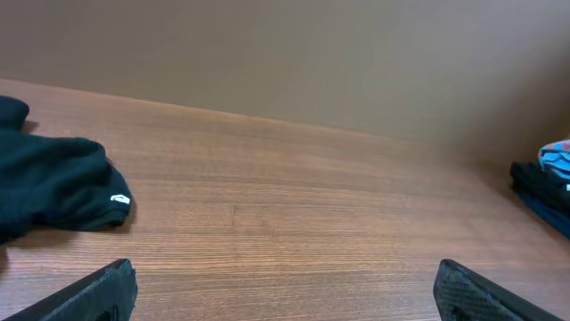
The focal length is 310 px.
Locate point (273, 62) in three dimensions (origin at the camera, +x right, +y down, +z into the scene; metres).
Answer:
(-0.021, -0.183, 0.584)

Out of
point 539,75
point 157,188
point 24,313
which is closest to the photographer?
point 24,313

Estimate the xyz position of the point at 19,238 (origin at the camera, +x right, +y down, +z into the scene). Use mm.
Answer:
(-229, 67, 266)

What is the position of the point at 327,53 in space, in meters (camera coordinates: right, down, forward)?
(0.083, -0.204, 0.595)

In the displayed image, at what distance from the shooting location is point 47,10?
0.468m

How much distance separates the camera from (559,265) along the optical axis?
1.486 feet

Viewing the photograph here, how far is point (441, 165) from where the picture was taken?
0.664m

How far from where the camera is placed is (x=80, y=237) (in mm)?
283

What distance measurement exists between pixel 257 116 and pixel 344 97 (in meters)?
0.188

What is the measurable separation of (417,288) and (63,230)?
0.365 m

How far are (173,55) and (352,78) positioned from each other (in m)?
0.346

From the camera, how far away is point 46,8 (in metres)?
0.466

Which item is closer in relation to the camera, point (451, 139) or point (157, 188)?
point (157, 188)

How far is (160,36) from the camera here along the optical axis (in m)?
0.520

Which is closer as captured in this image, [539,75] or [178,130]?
[178,130]

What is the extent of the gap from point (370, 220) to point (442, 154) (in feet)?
1.323

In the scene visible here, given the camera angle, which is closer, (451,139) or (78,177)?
(78,177)

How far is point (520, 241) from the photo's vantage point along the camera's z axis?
1.585ft

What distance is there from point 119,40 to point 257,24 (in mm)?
228

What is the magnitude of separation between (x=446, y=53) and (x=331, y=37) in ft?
0.853

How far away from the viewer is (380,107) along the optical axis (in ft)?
2.257

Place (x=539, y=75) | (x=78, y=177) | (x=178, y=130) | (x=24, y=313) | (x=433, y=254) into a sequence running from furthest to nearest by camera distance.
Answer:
(x=539, y=75) → (x=178, y=130) → (x=433, y=254) → (x=78, y=177) → (x=24, y=313)

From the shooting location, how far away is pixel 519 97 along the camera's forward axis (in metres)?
0.753
